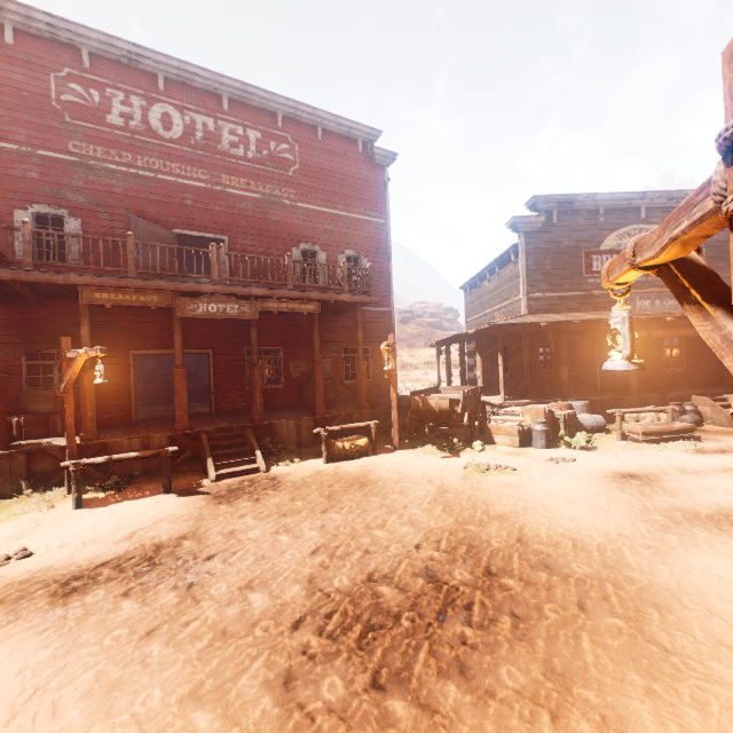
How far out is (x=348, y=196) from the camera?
620 inches

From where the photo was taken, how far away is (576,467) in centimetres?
818

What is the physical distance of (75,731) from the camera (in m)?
2.57

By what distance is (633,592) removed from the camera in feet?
12.5

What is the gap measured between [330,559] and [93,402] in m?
7.48

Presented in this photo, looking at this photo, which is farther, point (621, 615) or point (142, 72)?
point (142, 72)

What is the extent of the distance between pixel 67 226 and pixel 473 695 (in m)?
14.1

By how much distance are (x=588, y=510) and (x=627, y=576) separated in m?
1.96

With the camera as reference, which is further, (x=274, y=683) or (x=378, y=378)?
(x=378, y=378)

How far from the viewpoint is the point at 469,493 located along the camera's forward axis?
22.7ft

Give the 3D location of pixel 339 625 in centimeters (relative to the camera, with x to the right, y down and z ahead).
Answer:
(-26, 249, 352)

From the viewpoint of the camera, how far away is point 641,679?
2.77 m

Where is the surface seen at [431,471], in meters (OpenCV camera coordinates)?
(1.49, 2.41, 8.45)

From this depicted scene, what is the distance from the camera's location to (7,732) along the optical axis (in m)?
2.57

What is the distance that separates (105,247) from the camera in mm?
11266

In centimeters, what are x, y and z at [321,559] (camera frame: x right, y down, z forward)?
(-58, 249, 473)

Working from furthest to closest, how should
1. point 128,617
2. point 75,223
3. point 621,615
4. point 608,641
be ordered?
point 75,223 → point 128,617 → point 621,615 → point 608,641

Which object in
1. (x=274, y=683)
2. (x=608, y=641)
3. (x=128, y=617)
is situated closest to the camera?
(x=274, y=683)

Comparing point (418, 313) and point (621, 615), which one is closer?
point (621, 615)

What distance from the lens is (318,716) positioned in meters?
2.59

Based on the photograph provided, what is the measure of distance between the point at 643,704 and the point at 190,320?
1324cm

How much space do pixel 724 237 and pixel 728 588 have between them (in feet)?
56.8

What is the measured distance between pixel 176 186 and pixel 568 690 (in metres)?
15.0
